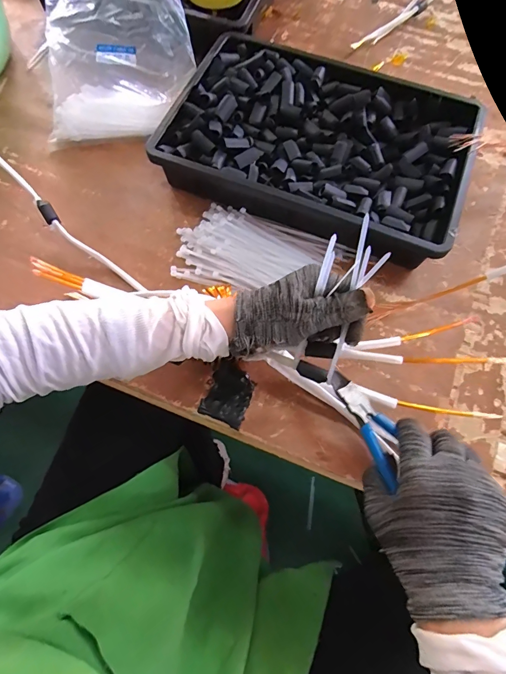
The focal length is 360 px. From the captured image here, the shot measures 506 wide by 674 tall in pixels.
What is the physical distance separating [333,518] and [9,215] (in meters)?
1.01

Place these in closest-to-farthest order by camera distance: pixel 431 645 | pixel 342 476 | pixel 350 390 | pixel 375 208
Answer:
1. pixel 431 645
2. pixel 350 390
3. pixel 342 476
4. pixel 375 208

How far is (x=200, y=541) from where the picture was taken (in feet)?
1.56

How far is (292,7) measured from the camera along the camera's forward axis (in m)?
0.63

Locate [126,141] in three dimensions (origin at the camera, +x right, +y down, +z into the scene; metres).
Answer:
(-0.178, -0.276, 0.512)

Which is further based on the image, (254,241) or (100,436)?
(100,436)

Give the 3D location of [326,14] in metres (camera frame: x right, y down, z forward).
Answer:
(0.127, -0.554, 0.625)

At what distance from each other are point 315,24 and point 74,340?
66.9cm

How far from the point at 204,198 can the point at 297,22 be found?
0.41 m

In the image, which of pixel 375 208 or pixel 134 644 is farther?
pixel 375 208

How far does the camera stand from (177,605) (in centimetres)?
39.8

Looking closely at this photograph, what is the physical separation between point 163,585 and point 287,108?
597 millimetres

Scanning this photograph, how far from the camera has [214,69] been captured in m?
0.48

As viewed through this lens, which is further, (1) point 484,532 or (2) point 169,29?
(2) point 169,29

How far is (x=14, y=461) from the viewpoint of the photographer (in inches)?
41.57

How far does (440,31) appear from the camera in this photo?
2.011 feet

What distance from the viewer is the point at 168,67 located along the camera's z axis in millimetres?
528

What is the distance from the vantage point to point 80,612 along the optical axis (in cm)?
34.5

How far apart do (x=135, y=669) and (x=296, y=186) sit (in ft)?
1.70

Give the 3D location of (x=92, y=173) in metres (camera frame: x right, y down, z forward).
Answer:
(-0.219, -0.224, 0.497)

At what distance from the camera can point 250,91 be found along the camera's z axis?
0.47 m

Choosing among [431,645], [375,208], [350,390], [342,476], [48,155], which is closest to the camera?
[431,645]

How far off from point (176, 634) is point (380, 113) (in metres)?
0.66
